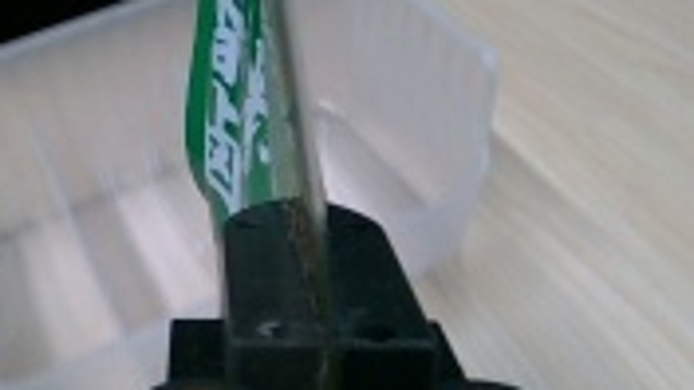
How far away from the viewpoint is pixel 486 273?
38.9 cm

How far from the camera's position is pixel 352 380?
2.95 inches

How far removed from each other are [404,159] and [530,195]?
61mm

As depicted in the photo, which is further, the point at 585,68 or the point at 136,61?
the point at 585,68

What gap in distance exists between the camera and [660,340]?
36.4 cm

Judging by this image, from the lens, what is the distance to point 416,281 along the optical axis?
0.386 metres

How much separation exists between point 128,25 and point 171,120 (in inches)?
2.28

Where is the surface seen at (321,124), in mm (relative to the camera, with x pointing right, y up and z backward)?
(-15, 37, -456)

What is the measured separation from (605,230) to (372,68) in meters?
0.130

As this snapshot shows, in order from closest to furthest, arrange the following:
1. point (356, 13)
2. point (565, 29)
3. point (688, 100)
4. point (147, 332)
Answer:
1. point (147, 332)
2. point (356, 13)
3. point (688, 100)
4. point (565, 29)

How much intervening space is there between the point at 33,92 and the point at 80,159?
0.046m

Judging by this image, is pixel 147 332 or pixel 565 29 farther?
pixel 565 29

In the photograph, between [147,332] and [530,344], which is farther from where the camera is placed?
[530,344]

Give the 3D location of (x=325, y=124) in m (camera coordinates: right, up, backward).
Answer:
(-0.013, 0.037, -0.456)

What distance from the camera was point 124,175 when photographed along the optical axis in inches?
16.74

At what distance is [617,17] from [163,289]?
0.310 meters

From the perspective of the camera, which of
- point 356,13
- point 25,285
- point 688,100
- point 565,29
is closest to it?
point 25,285

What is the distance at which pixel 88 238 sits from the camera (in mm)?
404

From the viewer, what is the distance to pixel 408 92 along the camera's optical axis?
40.6 cm

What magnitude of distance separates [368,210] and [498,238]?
2.36 inches

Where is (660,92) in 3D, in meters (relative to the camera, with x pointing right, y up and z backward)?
(0.159, 0.053, -0.475)

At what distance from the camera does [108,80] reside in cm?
38.9

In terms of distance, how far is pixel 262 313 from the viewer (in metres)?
0.081
